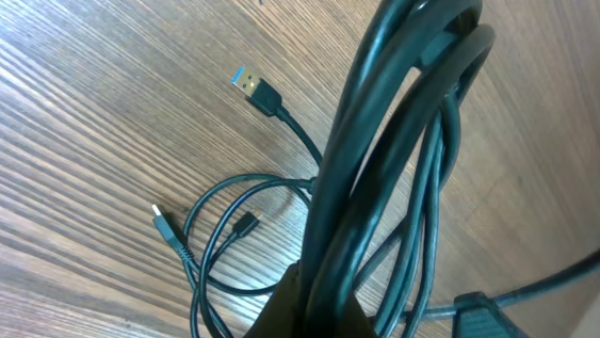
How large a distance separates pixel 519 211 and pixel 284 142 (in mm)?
389

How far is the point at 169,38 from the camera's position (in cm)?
25.8

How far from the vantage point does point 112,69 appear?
9.85 inches

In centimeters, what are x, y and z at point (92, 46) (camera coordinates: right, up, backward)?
(-14.3, 8.5, -24.2)

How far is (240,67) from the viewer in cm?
28.4

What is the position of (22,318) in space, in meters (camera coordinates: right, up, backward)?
(-0.211, -0.114, -0.274)

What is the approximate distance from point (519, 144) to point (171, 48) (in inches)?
17.34

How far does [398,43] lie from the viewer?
6.4 cm

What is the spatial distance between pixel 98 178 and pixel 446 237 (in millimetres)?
392

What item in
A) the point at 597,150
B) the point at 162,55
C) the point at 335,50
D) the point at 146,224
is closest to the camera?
the point at 162,55

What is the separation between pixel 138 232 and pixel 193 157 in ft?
0.25

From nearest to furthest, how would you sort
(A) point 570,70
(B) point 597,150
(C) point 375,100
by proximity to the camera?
(C) point 375,100 → (A) point 570,70 → (B) point 597,150

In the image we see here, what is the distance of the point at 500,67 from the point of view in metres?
0.40

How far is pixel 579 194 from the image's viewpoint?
1.793 feet

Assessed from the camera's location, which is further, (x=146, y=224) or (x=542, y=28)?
(x=542, y=28)

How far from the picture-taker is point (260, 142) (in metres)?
0.31

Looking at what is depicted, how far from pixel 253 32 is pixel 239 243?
188 millimetres

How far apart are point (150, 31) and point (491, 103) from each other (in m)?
0.38

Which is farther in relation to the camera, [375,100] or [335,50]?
[335,50]

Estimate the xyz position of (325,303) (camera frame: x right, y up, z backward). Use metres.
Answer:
(0.005, -0.025, -0.064)

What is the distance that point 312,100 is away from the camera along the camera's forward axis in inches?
12.47

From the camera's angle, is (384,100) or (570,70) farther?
(570,70)

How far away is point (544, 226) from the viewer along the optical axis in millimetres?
529
